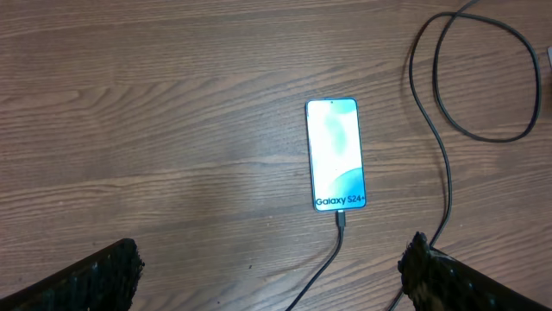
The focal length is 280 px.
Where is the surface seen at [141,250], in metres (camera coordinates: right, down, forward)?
(-0.177, 0.123, 0.366)

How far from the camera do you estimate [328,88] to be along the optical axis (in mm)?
412

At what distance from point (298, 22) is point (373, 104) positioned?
0.546 feet

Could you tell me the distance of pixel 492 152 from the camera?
0.435 m

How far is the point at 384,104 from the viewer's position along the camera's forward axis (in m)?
0.421

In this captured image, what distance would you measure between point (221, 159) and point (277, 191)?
0.089 m

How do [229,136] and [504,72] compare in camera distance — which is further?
[504,72]

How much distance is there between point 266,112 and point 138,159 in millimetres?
185

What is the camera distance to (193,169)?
38.1 centimetres

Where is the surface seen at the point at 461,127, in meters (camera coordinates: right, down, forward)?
(0.285, -0.044, 0.429)

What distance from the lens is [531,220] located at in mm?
433

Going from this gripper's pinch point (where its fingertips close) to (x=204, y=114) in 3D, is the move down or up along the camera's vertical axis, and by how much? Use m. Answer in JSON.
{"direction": "up", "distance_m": 0.091}

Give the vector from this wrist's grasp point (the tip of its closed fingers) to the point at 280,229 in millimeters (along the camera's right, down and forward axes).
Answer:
(6, 68, 293)

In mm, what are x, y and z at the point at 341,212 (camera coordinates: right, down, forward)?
(92, 80, 396)

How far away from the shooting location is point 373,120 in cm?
41.7

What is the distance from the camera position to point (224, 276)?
375mm

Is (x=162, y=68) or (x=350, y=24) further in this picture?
(x=350, y=24)

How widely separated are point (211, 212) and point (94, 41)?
0.283 m

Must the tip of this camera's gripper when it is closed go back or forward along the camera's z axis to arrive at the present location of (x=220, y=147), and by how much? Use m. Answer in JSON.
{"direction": "forward", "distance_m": 0.293}

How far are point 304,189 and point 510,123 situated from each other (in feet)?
1.154

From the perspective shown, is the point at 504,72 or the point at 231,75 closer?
the point at 231,75

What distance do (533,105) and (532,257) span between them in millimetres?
239

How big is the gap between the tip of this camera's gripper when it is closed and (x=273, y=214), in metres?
0.298

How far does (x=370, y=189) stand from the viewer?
40.7cm

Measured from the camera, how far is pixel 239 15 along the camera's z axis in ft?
1.333
